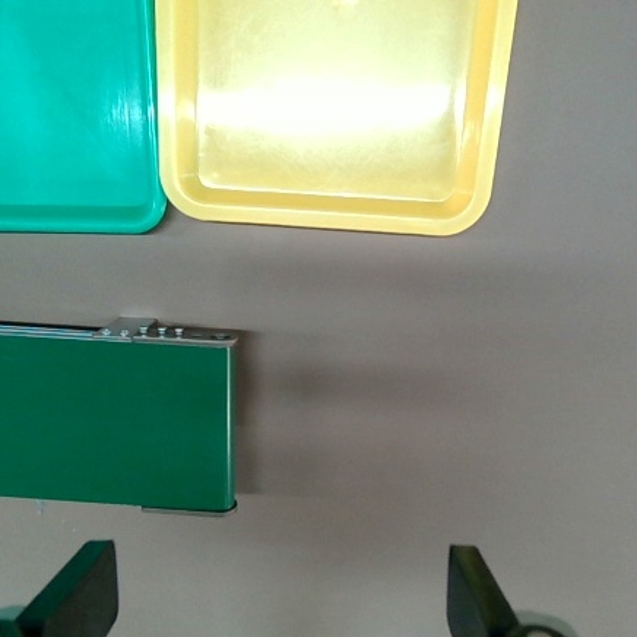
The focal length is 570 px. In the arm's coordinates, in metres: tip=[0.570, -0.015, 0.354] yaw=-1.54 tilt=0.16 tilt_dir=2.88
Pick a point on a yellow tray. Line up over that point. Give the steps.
Yellow tray: pixel (313, 113)
Going straight down, the gripper lands at: (326, 314)
Offset right in the picture ≈ -0.009 m
Offset up in the picture ≈ 0.168 m
Picture right, in the arm's axes = (cos(yaw), sin(yaw)) = (cos(-1.54), sin(-1.54)) = (0.031, -1.000)
Picture up, in the arm's axes = (-sin(yaw), cos(yaw)) = (1.000, 0.031)
Move = offset right × picture right + offset up × picture up = -0.009 × (0.031, -1.000) + 0.168 × (1.000, 0.031) = (0.168, 0.014) m
Goal = tip + move = (0.570, -0.015) + (0.168, 0.014) = (0.738, -0.001) m
Length of the move = √(0.168² + 0.014²) = 0.169 m
Lined up before moving (within 0.02 m)? 0.169 ≥ 0.02, so no
